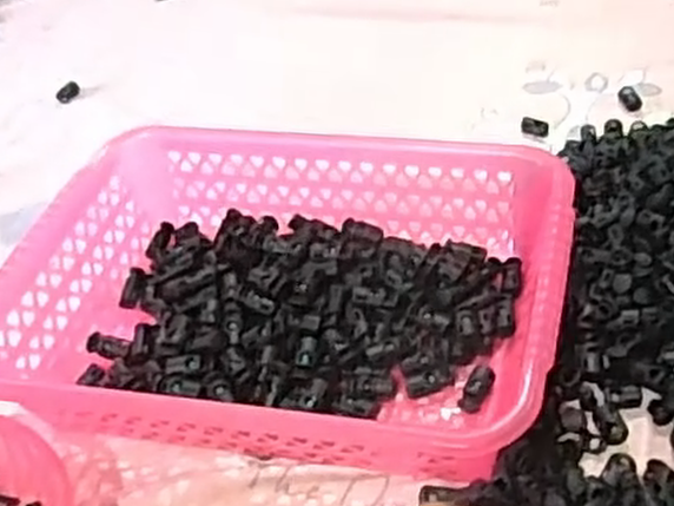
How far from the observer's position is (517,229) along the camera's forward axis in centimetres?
54.9

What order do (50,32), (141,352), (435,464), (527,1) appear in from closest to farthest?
(435,464) → (141,352) → (527,1) → (50,32)

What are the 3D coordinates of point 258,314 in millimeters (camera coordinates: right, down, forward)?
(-45, 35, 539)

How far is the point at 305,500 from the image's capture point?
0.474m

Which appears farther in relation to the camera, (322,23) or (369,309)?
(322,23)

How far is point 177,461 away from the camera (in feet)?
1.649

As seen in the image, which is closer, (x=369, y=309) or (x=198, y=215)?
(x=369, y=309)

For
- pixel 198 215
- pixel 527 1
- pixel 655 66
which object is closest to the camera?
pixel 198 215

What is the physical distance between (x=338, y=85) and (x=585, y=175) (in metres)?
0.252

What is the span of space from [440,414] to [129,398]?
165mm

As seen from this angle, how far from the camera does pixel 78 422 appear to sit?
50.4cm

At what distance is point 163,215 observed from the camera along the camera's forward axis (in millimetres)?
628

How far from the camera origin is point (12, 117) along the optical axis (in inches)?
30.98

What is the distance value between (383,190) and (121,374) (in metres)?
0.190

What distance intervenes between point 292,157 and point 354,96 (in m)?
0.176

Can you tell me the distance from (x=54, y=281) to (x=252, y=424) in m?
0.166

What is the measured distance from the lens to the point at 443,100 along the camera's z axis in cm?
71.2

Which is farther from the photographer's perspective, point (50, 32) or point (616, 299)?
point (50, 32)

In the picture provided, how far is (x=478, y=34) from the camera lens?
76.9cm

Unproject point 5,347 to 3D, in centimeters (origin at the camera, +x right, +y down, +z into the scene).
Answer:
(-17.7, 5.0, 51.3)

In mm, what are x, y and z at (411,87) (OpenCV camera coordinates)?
(62, -136, 732)

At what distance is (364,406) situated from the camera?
49.3cm

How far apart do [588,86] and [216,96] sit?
0.312 meters
